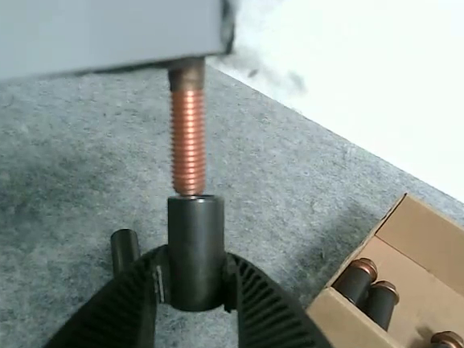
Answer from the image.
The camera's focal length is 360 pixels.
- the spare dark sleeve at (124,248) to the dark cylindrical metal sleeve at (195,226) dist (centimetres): 13.6
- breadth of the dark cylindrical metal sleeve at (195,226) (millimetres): 17
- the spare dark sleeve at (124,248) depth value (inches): 9.0
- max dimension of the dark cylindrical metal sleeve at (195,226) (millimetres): 34
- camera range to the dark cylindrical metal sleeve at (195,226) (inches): 4.1
